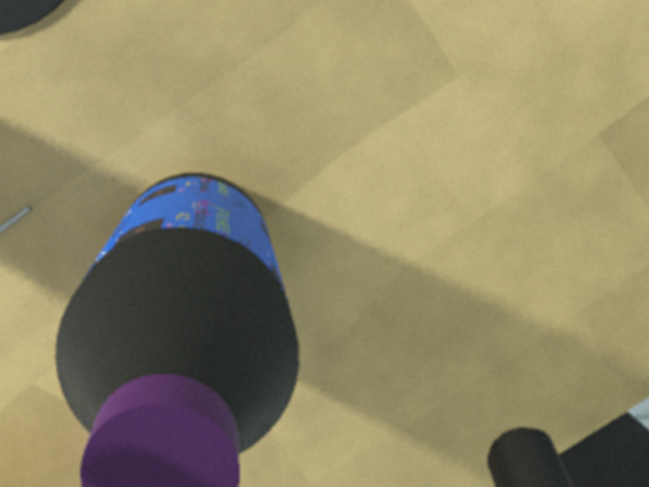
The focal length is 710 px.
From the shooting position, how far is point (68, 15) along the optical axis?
27.2cm

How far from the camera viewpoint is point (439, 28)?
295 mm

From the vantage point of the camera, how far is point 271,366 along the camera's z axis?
170 millimetres

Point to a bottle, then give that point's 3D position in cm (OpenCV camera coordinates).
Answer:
(177, 333), at (-3.2, 2.0, 15.2)

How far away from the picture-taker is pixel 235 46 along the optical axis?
0.935 ft

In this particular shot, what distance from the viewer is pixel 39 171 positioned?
0.285 meters

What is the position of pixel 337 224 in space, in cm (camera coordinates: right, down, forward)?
(0.4, -0.8, 30.9)

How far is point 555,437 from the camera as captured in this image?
0.348 m

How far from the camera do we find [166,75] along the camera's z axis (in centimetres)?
28.3

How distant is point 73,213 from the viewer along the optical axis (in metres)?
0.291
